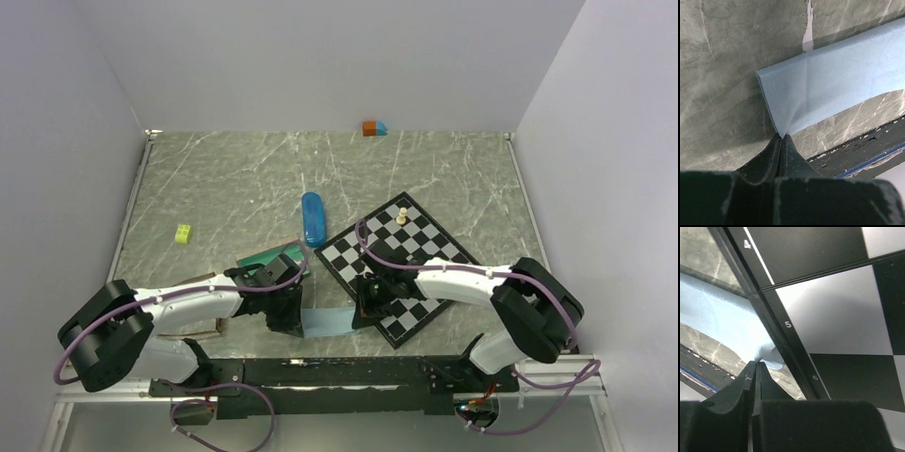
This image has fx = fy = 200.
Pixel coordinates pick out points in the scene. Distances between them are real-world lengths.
Can you measure pixel (x=810, y=266) to pixel (x=687, y=310)? Roughly is fine. Around 12cm.
Can you measure the chessboard located at (x=843, y=311) to pixel (x=729, y=302)? Roughly is fine. Around 8cm.
Can you measure pixel (x=848, y=271) to pixel (x=878, y=376)? Roughly is fine. Around 5cm.
